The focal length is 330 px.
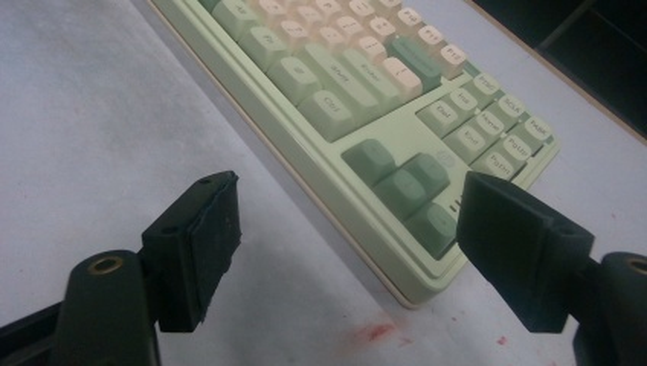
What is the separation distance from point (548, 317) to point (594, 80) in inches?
65.17

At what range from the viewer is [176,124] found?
147mm

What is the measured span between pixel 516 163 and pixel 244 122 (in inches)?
5.44

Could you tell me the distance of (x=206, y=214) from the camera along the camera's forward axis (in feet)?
0.24

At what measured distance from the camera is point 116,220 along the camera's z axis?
0.12 metres

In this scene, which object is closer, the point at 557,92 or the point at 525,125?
the point at 525,125

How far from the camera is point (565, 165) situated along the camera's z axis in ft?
0.84

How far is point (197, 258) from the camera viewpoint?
0.07 meters

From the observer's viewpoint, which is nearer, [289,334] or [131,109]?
[289,334]

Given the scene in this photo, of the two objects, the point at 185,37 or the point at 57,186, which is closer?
the point at 57,186

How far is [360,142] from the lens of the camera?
144 millimetres

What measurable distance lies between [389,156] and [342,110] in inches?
1.15

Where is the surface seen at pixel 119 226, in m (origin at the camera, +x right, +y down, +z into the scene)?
(-0.071, 0.015, 0.115)

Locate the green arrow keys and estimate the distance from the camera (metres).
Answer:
(405, 186), 0.134 metres

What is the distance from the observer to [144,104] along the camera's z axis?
0.15 m

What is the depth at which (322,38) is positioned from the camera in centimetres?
17.5

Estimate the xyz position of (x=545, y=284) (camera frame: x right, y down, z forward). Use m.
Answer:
(0.048, 0.022, 0.070)

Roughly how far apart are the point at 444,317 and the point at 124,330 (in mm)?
127
